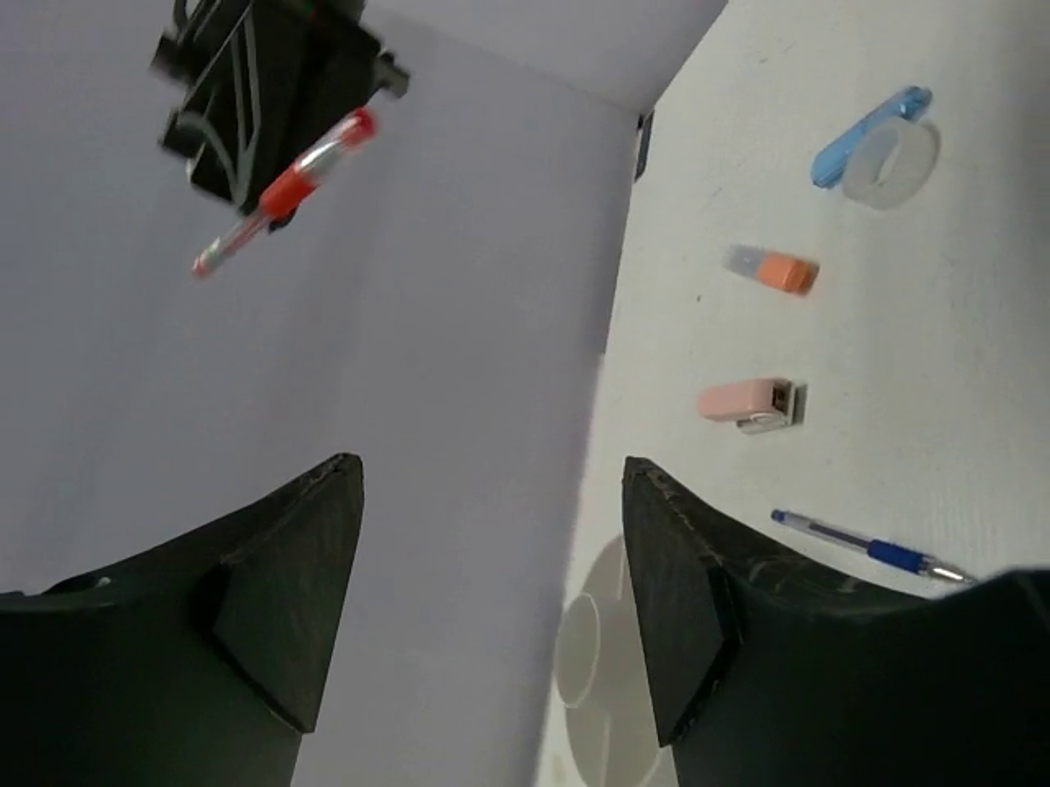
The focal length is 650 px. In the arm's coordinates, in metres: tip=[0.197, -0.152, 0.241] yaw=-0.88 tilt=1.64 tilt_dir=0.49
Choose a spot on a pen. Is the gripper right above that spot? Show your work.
Pen: pixel (888, 553)
Where the gripper would land: right of the image
Offset right in the image ≈ -0.078 m
Offset up in the image ≈ 0.093 m
Image right, in the arm's axes = (cos(yaw), sin(yaw)) = (cos(-0.88), sin(-0.88)) = (0.637, -0.771)
Image up, in the arm's axes = (-sin(yaw), cos(yaw)) = (0.771, 0.637)
Move = offset right × image right + offset up × image up = -0.078 × (0.637, -0.771) + 0.093 × (0.771, 0.637) = (0.022, 0.119) m
Target = tip + move = (0.197, -0.152) + (0.022, 0.119) = (0.219, -0.033) m
Distance to move = √(0.022² + 0.119²) = 0.121 m
Lined up (within 0.02 m)? 0.121 ≥ 0.02, so no
